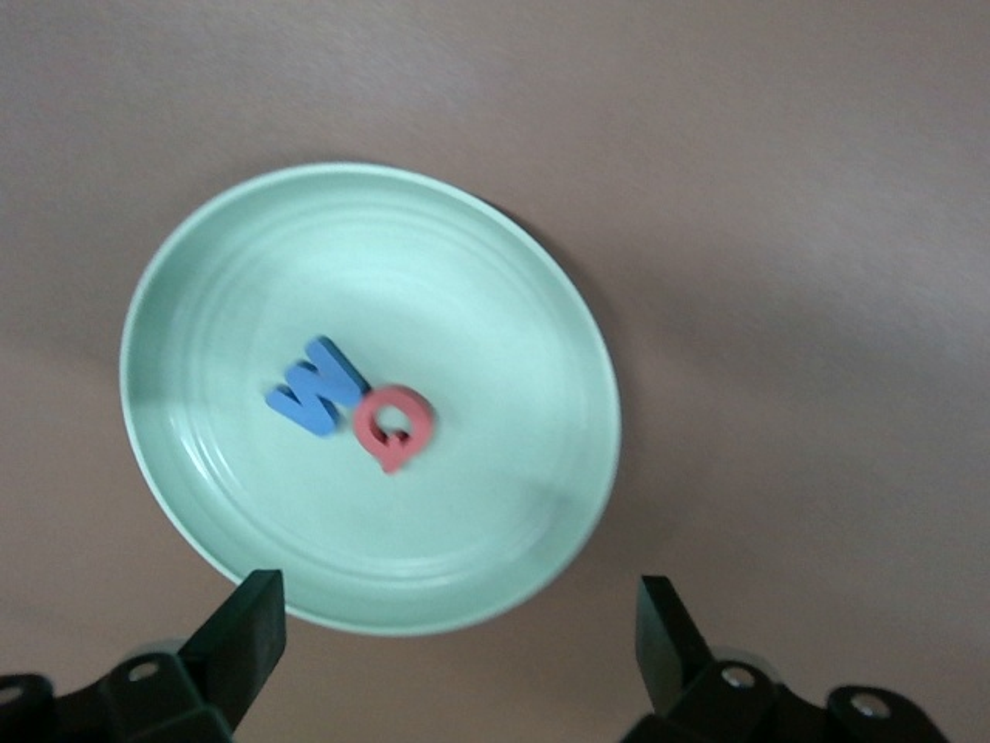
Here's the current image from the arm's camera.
vertical error from the gripper axis to the round pale mint green plate at (234, 263), wrist view = 10.1 cm up
hand lateral shift for the round pale mint green plate at (234, 263) = 9.6 cm left
the round pale mint green plate at (234, 263) approach depth from the fingertips = 8.3 cm
